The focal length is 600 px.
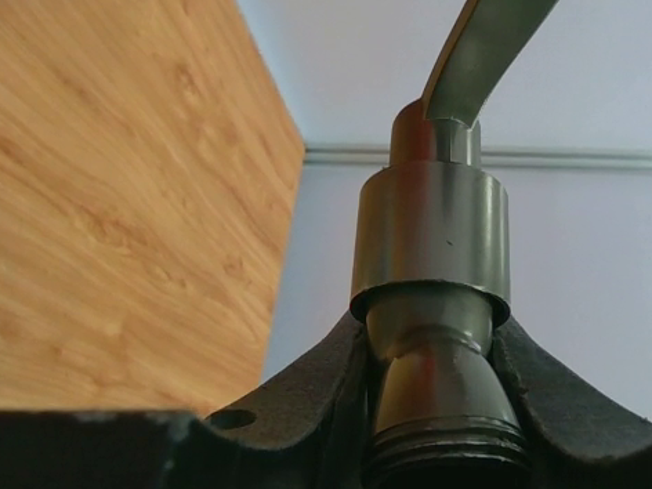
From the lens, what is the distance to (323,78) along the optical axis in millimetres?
873

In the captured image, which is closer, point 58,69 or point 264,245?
point 58,69

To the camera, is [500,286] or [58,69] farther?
[58,69]

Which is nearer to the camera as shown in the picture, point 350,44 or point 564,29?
point 564,29

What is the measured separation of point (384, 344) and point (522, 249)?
860 millimetres

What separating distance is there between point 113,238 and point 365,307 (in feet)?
1.505

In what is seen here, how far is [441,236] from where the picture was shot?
0.343 feet

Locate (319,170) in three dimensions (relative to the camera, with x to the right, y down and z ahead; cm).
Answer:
(-0.7, -12.9, 105.5)

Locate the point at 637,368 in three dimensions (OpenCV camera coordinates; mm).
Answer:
(442, 178, 790)

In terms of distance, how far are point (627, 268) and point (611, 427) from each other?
893mm

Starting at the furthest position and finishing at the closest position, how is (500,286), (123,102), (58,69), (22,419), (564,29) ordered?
(564,29)
(123,102)
(58,69)
(500,286)
(22,419)

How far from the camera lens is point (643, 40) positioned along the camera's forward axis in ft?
2.267

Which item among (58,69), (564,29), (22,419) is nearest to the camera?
(22,419)

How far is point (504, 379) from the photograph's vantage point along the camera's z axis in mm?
92

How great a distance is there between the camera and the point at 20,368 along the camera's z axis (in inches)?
17.48

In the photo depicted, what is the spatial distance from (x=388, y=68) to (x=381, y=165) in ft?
0.742

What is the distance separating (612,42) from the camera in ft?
2.312

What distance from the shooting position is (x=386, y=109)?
91.8 cm

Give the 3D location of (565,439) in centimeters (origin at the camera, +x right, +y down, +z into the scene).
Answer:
(2.7, 2.2, 6.4)

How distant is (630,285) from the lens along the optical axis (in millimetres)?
840

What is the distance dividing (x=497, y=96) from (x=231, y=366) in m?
0.521

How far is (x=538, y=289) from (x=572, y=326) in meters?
0.076

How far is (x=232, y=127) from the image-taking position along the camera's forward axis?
73.9cm
